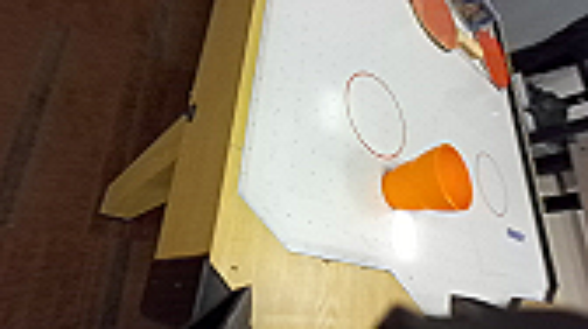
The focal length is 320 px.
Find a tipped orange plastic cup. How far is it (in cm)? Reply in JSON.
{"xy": [428, 180], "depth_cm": 34.0}
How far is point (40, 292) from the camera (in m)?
0.765
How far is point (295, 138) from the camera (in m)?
0.331
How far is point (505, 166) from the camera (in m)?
0.681
